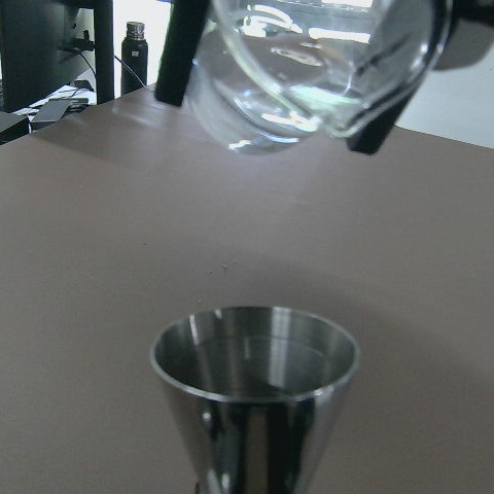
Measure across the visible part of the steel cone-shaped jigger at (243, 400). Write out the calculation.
True size ≈ 4.4 cm
Opposite edges: (167, 400), (342, 400)
Size in the image = 342 - 167 = 175 px
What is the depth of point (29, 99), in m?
0.878
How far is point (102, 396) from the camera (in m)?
0.397
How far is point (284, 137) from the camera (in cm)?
23.6
